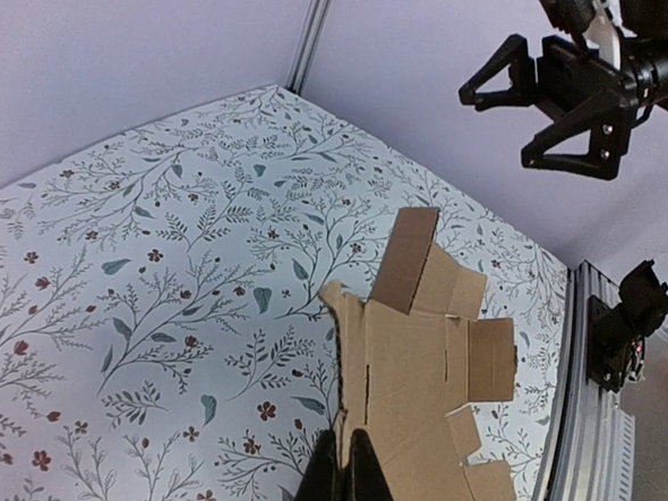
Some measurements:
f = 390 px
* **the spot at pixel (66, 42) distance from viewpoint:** 13 in.
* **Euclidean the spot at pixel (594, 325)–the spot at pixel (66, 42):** 34 in.
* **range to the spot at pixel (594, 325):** 21 in.
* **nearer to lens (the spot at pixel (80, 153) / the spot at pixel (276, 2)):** The spot at pixel (80, 153).
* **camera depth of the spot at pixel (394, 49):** 27 in.
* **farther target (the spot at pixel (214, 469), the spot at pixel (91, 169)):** The spot at pixel (91, 169).
